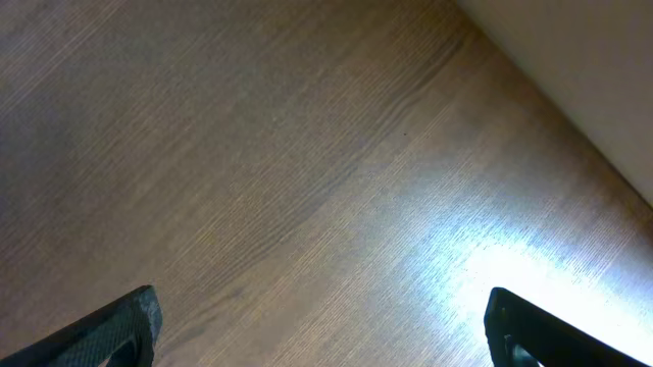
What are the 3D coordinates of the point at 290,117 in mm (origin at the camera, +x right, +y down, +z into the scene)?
(-33, -65, 334)

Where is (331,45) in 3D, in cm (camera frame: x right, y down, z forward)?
(0.8, -14.1, 33.9)

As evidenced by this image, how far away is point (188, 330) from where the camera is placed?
32.1 centimetres

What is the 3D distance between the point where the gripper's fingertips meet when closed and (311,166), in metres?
0.247

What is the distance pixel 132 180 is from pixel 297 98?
17.9 cm

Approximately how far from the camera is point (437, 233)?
0.352 m

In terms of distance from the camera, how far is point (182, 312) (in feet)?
1.050

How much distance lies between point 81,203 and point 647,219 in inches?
24.05

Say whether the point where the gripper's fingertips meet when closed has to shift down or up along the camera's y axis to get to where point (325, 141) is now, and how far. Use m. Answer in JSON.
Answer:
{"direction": "up", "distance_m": 0.077}

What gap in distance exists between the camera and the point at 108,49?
31.3cm

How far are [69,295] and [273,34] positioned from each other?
1.044 ft

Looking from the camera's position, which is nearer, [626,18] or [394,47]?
[626,18]

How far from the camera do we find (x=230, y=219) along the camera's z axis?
0.326 metres

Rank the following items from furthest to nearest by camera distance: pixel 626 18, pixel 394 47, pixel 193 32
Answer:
pixel 394 47 > pixel 193 32 > pixel 626 18

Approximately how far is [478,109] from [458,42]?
7.6 centimetres

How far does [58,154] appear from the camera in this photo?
1.008 ft

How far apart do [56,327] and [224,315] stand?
6.05 inches

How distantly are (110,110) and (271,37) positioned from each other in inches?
6.73

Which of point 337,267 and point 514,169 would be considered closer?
point 337,267

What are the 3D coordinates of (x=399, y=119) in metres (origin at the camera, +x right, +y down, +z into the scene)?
(0.080, -0.066, 0.347)

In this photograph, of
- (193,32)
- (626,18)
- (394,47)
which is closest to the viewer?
(626,18)

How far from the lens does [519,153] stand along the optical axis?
36.3 cm

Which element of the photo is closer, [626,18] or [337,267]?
[626,18]

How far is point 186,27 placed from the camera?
1.056ft

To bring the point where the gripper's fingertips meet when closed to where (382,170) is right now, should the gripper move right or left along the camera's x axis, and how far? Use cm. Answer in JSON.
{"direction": "right", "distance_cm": 6.1}

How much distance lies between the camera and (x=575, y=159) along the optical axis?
0.372 meters

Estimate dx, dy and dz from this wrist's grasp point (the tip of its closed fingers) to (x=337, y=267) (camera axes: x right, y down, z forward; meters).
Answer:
(0.014, 0.052, 0.244)
